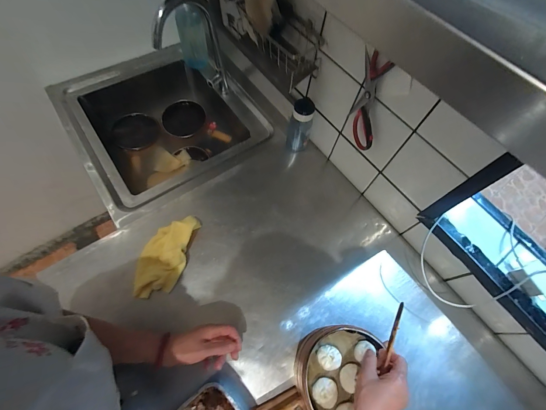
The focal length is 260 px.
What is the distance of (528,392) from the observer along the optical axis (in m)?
0.566

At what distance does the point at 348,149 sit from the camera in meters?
0.766

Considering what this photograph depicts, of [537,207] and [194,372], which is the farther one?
[537,207]

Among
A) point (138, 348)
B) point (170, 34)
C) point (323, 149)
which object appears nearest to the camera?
point (138, 348)

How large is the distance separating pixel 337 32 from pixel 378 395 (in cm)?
66.9

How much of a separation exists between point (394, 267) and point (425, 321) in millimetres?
136

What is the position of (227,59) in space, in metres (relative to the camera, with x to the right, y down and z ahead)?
(-0.160, -0.506, 0.901)

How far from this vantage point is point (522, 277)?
20.70 inches

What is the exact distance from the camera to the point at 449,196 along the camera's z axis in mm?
531

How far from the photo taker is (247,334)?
1.920ft

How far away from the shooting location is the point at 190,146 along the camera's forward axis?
3.126 ft

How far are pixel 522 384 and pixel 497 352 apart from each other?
0.069 meters

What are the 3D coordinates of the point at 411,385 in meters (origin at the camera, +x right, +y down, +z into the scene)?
(0.298, 0.388, 0.557)

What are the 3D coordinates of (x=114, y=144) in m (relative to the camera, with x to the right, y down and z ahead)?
(-0.574, -0.217, 0.939)

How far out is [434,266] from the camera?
25.90 inches

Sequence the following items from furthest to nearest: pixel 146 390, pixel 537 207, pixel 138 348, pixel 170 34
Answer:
pixel 537 207 → pixel 170 34 → pixel 146 390 → pixel 138 348

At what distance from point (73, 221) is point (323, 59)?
1496 millimetres

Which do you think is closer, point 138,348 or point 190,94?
point 138,348

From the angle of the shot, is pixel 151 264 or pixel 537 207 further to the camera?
pixel 537 207

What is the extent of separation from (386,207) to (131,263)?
68.4cm

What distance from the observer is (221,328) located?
0.491 meters

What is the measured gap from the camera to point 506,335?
59.0 cm

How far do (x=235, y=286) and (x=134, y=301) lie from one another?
0.738 ft
